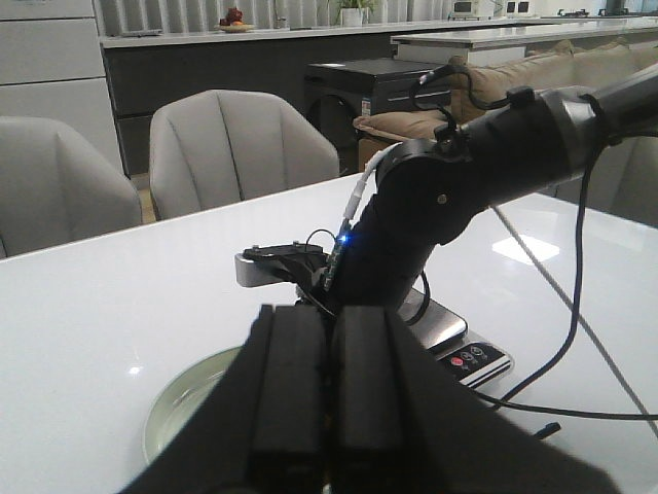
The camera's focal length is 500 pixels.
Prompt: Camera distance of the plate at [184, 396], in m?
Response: 0.478 m.

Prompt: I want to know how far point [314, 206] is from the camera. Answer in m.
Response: 0.967 m.

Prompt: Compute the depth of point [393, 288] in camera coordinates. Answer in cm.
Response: 34.6 cm.

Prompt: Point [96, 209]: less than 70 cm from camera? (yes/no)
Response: No.

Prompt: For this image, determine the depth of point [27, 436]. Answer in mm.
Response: 459 mm.

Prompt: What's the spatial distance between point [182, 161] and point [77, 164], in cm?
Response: 22.5 cm.

